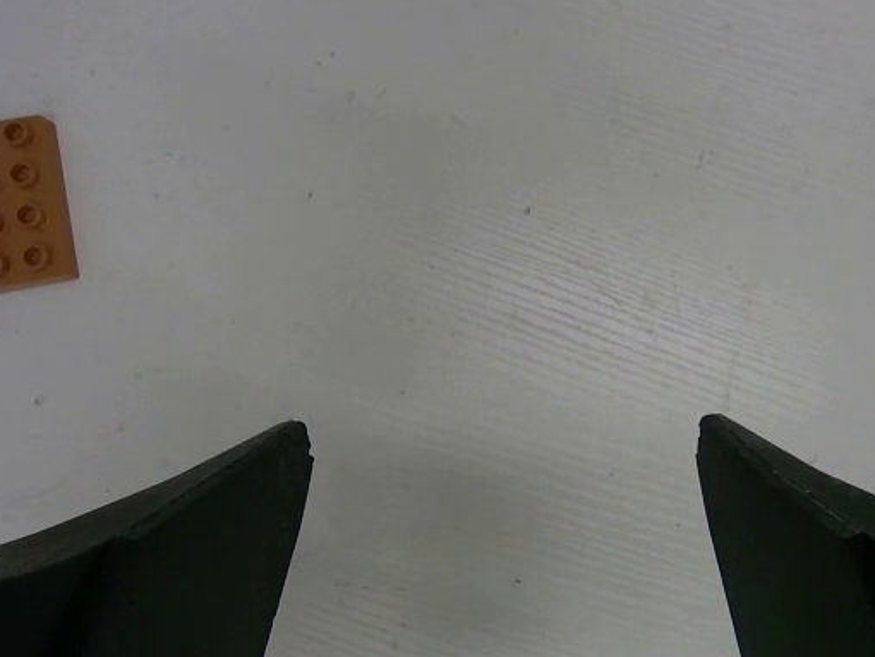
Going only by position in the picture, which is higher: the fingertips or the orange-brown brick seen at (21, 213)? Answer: In the picture, the orange-brown brick seen at (21, 213) appears higher than the fingertips.
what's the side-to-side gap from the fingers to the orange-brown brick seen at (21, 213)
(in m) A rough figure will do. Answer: That's 0.18 m to the left.
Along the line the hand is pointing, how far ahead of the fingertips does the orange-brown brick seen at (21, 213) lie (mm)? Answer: Approximately 120 mm.
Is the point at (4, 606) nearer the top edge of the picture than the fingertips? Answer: No.
